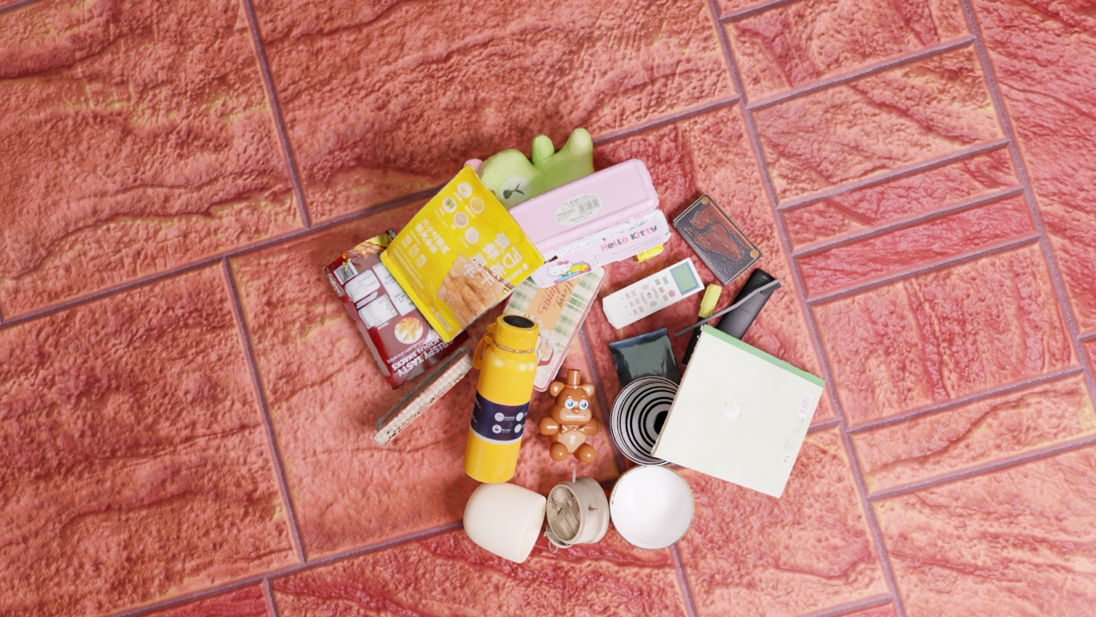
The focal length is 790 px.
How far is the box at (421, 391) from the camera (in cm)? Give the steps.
Opposite edges: (374, 440), (471, 351)
Real size across the line of sight ≈ 19.2 cm
Size in the image = √((471 - 374)² + (440 - 351)²) = 132 px
Distance from the camera = focal length · real size / size in the image = 790 · 19.2 / 132 = 114.9 cm
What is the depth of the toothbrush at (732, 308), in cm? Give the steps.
Opposite edges: (673, 336), (779, 281)
Real size across the line of sight ≈ 16.9 cm
Size in the image = √((779 - 673)² + (336 - 281)²) = 119 px
Distance from the camera = focal length · real size / size in the image = 790 · 16.9 / 119 = 112.2 cm
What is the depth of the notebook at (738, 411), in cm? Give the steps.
Opposite edges: (764, 351), (714, 477)
Real size across the line of sight ≈ 18.3 cm
Size in the image = √((764 - 714)² + (477 - 351)²) = 136 px
Distance from the camera = focal length · real size / size in the image = 790 · 18.3 / 136 = 106.3 cm
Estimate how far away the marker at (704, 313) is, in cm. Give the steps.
Opposite edges: (715, 284), (686, 364)
Real size across the line of sight ≈ 12.4 cm
Size in the image = √((715 - 686)² + (364 - 284)²) = 85 px
Distance from the camera = focal length · real size / size in the image = 790 · 12.4 / 85 = 115.2 cm
